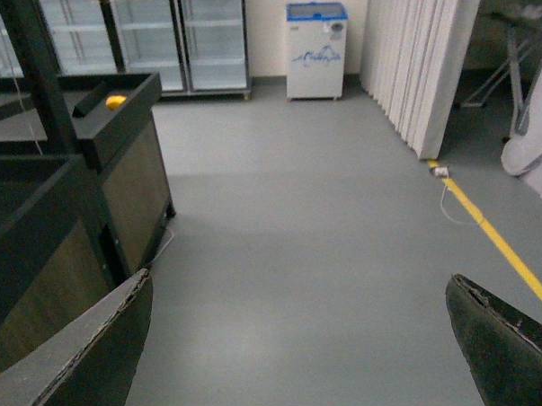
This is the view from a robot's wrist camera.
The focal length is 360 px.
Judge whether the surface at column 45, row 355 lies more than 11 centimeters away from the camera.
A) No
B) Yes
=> A
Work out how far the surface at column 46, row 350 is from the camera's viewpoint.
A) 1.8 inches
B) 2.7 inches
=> B
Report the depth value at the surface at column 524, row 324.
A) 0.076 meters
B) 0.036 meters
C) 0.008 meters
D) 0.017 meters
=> A
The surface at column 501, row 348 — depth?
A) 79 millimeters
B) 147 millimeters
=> A
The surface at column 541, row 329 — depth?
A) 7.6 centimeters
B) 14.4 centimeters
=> A
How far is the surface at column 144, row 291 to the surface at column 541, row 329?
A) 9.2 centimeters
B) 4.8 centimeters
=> A
